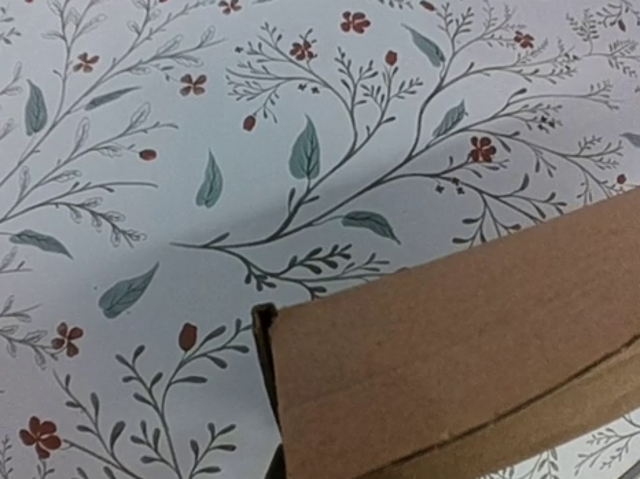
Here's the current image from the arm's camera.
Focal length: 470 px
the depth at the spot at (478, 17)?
24.6 centimeters
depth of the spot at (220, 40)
22.3 centimeters
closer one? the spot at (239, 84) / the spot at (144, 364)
the spot at (144, 364)
